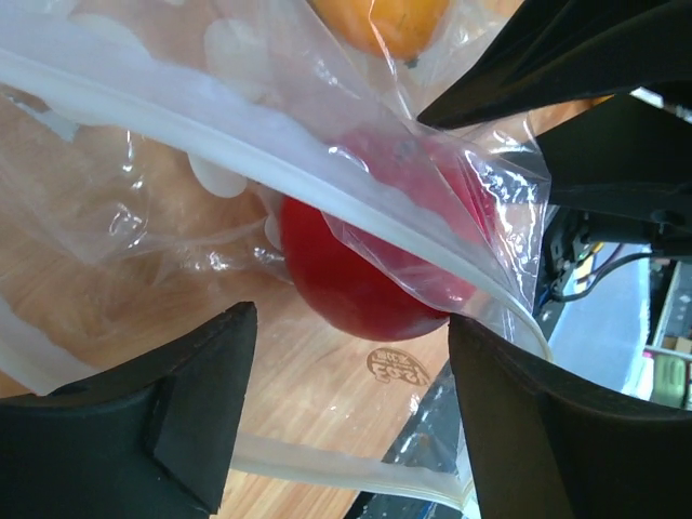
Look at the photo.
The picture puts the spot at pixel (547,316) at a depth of 16.0 in.
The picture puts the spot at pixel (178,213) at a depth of 5.7 in.
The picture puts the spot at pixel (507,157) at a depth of 5.8 in.
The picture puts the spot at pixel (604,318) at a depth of 23.4 in.
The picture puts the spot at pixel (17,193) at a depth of 4.4 in.
